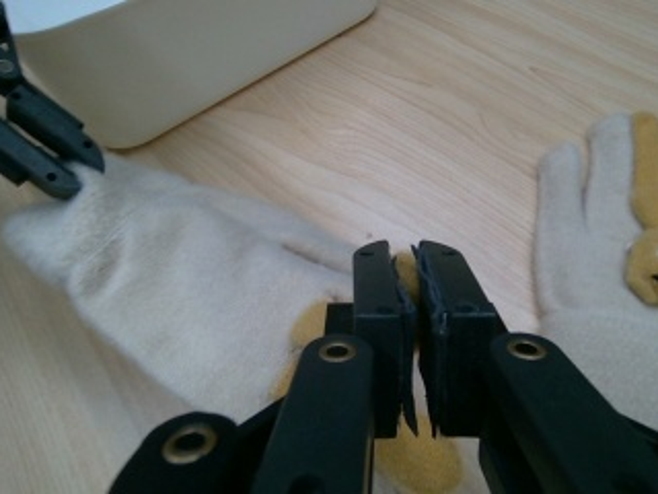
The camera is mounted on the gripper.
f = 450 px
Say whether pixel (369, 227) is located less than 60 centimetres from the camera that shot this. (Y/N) Y
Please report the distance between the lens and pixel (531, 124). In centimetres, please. 28.4 centimetres
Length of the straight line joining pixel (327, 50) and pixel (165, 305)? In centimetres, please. 27.4 centimetres
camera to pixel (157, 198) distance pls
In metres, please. 0.187 metres
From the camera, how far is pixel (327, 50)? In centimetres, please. 36.5 centimetres
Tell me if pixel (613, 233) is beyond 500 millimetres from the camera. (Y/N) N
